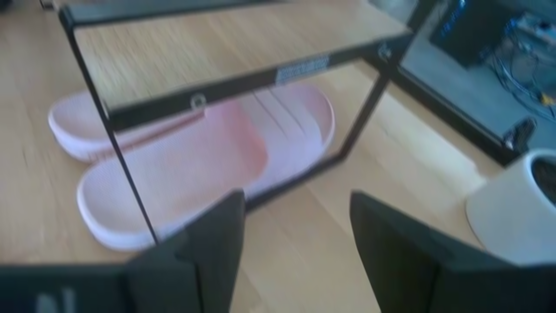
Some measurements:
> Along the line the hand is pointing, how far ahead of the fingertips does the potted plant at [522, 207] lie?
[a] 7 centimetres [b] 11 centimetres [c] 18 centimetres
b
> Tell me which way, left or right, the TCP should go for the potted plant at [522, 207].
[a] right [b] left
a
